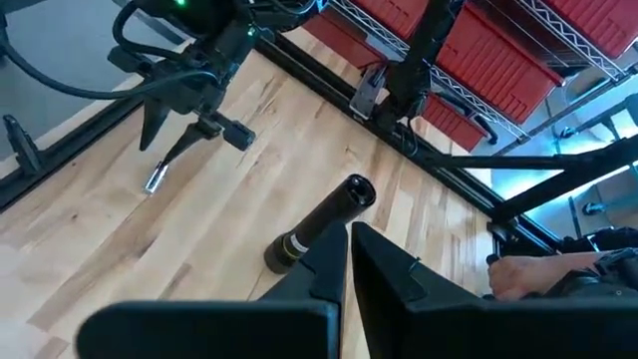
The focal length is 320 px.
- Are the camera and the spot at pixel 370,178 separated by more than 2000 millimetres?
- Nope
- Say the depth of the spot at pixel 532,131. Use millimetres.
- Close to 1189 millimetres.
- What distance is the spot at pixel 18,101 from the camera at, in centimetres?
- Estimated at 109.3 centimetres.
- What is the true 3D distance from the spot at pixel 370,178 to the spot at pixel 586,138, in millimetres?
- 3533 millimetres or so.
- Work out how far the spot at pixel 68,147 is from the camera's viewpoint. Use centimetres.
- Its depth is about 38.1 centimetres.
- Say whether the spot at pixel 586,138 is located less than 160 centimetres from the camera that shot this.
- Nope
